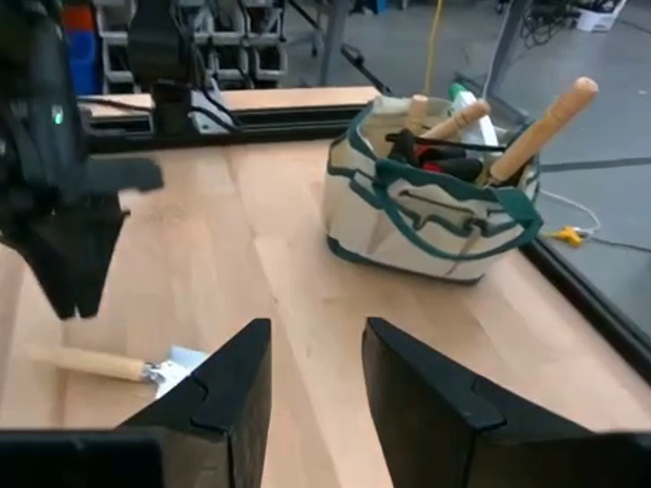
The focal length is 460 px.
[request] What is the separation between the fingertips and the bag at 436,191 in millimetres? No need to be exact.
[reply] Approximately 314mm.
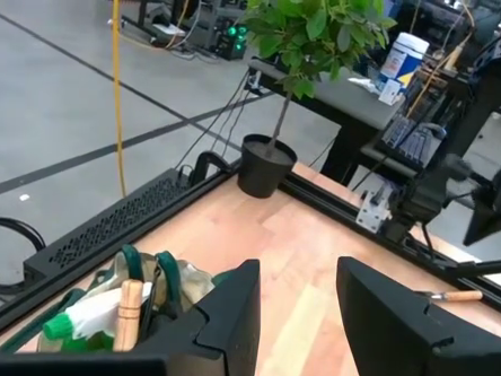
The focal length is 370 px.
[request] What is the separation between the fingertips and the wooden handle at 130,316 in millimetres? No need to be exact.
[reply] Approximately 209mm.
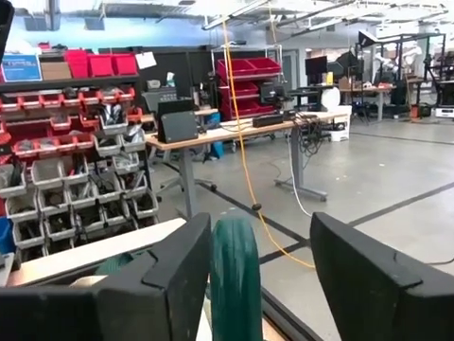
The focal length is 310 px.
[request] What is the separation between the fingertips and the green handle at 235,276 in millimetres? No need to be exact.
[reply] Approximately 21mm.
